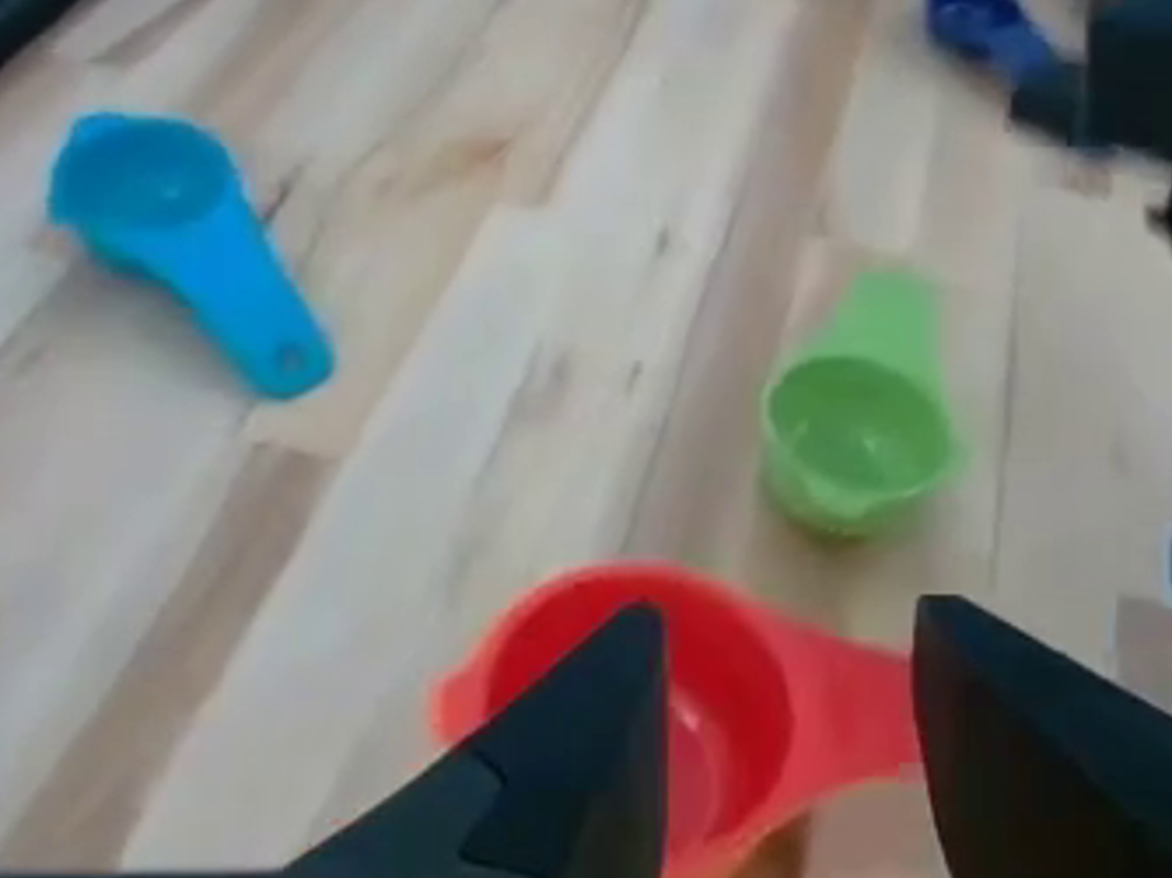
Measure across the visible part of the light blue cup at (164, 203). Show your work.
Physical size ≈ 12.7 cm
Edges: (74, 128), (331, 344)
Apparent size = √((331 - 74)² + (344 - 128)²) = 336 px
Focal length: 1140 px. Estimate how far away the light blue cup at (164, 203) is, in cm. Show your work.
Distance from the camera = focal length × physical size / apparent size = 1140 × 12.7 / 336 = 43.1 cm
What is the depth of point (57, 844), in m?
0.292
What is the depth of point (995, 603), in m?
0.386
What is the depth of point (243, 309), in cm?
39.9
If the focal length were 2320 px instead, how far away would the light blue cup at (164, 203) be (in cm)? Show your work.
Distance from the camera = focal length × physical size / apparent size = 2320 × 12.7 / 336 = 87.7 cm
